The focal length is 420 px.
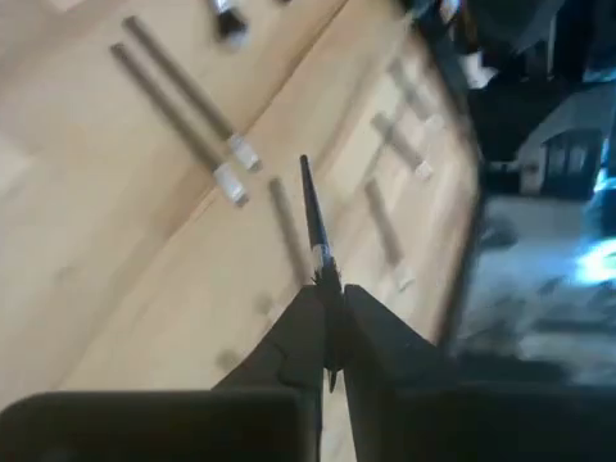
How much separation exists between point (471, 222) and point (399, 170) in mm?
223

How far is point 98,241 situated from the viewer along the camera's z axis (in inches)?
9.73

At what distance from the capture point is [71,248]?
0.24 m

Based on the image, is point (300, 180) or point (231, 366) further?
point (300, 180)

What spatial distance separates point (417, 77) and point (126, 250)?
469mm

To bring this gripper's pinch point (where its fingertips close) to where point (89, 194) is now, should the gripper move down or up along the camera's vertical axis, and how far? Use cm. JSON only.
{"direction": "up", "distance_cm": 4.1}

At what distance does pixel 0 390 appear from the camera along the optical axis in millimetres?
206

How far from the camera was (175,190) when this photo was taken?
0.949ft

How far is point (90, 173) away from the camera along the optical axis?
0.810 ft

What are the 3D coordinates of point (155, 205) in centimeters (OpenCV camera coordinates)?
(-10.3, -1.7, 27.8)

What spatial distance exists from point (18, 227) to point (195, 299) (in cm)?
12.1

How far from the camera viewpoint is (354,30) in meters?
0.47

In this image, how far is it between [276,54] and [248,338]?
0.816ft

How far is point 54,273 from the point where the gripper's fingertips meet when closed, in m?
0.19

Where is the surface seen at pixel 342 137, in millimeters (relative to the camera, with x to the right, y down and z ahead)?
(35, -97, 438)

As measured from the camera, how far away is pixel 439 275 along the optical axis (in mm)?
581

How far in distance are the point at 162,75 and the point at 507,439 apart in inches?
12.05

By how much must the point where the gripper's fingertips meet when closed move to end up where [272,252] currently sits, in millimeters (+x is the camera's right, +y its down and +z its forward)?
(-36, -1, 245)

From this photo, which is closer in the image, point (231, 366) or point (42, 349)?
point (42, 349)

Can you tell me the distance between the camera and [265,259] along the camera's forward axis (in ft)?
1.14

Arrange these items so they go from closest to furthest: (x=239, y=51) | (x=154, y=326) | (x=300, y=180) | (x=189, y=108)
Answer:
(x=154, y=326) → (x=189, y=108) → (x=239, y=51) → (x=300, y=180)

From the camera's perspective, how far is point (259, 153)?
13.83 inches

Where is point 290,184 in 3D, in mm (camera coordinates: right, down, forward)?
(-16, -42, 377)

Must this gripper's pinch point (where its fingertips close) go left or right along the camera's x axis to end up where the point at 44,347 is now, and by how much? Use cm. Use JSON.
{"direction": "left", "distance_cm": 15.1}

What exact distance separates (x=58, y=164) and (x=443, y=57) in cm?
55.2

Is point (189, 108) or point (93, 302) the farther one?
point (189, 108)

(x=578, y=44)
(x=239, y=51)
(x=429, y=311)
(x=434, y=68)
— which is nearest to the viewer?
(x=578, y=44)
